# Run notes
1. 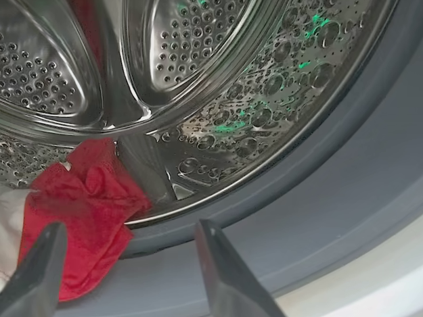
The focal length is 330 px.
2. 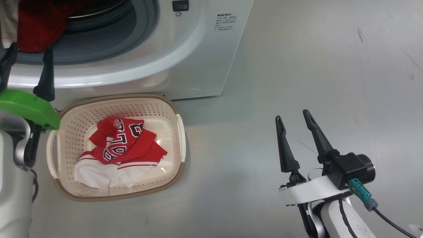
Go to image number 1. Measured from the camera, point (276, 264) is 0.209 meters away.
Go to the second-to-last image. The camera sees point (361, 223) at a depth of 0.192 meters.
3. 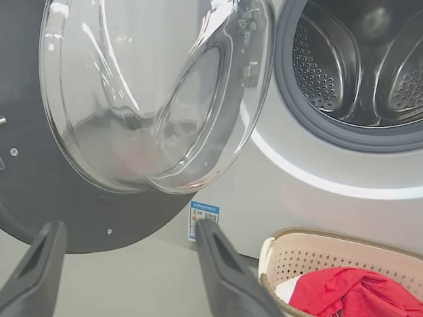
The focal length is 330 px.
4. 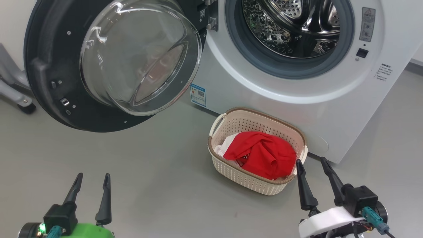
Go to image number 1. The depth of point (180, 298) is 0.215 meters.
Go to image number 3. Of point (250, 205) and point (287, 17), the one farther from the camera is point (250, 205).
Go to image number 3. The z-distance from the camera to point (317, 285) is 0.514 meters.
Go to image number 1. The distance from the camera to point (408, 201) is 0.187 meters.
